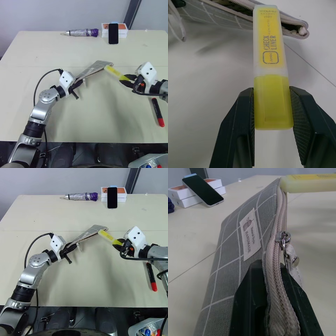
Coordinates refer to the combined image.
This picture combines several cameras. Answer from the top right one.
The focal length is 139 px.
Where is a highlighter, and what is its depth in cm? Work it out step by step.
Position in the image: (271, 66)
Edges: (253, 68), (286, 66)
Span in the image = √((286 − 253)² + (68 − 66)²) = 33 px
Actual span ≈ 2.5 cm
Depth = focal length × actual span / span in the image = 139 × 2.5 / 33 = 10.5 cm
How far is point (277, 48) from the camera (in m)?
0.110
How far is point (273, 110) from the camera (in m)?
0.086
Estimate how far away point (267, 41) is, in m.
0.113
